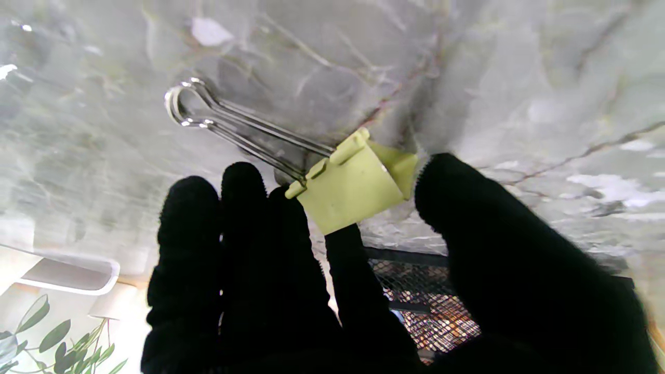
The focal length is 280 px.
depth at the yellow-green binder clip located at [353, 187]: 9.9 centimeters.
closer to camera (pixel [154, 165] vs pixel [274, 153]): Pixel [274, 153].
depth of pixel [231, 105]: 9.0 centimeters.
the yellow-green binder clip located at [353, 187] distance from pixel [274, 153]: 3.4 centimeters.
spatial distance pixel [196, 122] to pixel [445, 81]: 8.0 centimeters.
